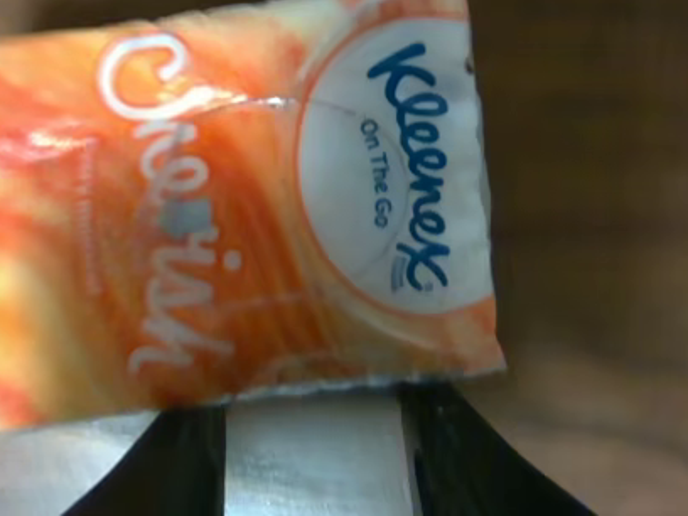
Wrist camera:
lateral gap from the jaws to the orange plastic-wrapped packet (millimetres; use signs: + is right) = -12
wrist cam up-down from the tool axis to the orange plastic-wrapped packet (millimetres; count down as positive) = -46
